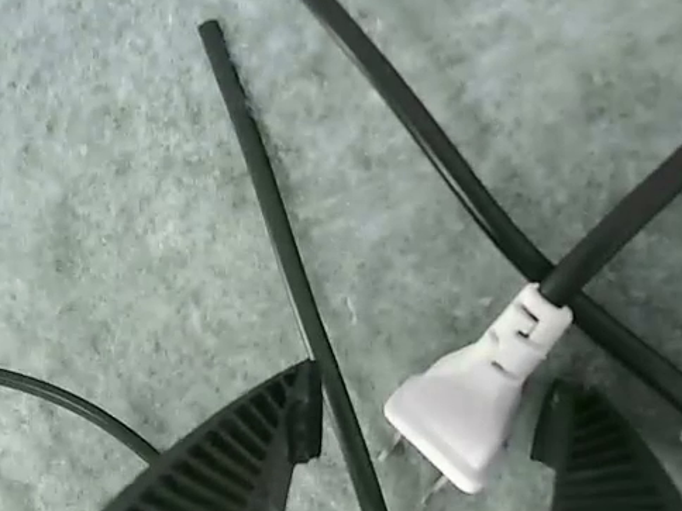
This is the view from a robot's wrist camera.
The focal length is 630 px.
[INFO] the point at x=389, y=249 range from camera (inches): 5.6
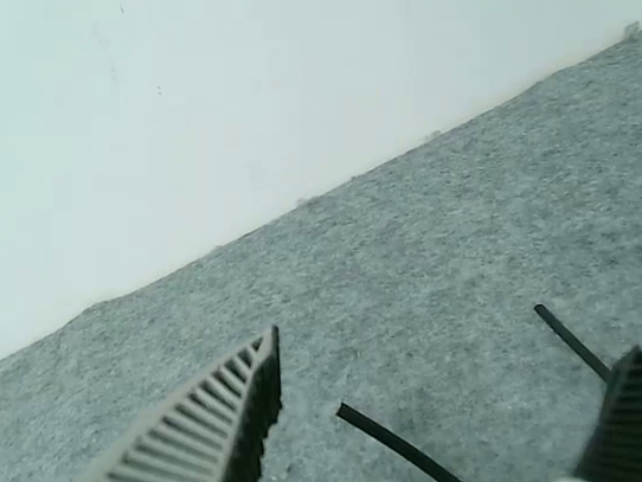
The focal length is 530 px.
[INFO] the point at x=293, y=278 range from camera (inches): 13.3
